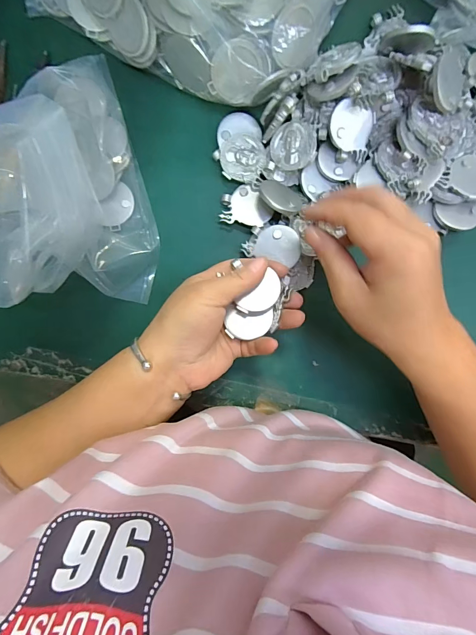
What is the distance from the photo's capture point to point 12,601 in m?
0.12

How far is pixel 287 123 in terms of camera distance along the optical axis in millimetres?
280

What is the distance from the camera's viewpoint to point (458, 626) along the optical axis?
13.2 cm

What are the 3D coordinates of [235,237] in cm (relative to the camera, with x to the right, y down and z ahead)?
(-0.3, -7.3, 30.4)

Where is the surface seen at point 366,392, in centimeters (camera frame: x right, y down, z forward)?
(12.2, 7.2, 31.7)

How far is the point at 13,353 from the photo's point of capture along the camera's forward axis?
0.30 m

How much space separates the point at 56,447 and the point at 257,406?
16.6 cm

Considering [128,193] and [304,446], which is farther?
[128,193]

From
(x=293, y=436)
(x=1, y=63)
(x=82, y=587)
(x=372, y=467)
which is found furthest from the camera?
(x=1, y=63)

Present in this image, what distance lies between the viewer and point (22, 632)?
4.62 inches

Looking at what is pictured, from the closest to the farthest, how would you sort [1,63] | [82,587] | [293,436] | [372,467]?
1. [82,587]
2. [372,467]
3. [293,436]
4. [1,63]

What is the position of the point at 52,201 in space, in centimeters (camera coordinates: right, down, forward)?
(-9.7, -6.0, 17.4)

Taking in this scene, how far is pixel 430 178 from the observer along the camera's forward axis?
28.7 centimetres

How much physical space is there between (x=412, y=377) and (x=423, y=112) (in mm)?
211

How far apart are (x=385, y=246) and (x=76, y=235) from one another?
0.18 metres

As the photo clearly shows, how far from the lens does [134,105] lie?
29.4cm

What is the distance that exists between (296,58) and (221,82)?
60 millimetres

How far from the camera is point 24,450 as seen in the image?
221 millimetres

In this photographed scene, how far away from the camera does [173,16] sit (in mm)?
243

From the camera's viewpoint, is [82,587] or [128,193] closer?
[82,587]

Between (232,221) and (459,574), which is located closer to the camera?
(459,574)

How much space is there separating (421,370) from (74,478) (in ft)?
0.73

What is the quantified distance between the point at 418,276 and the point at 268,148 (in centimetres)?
17.5
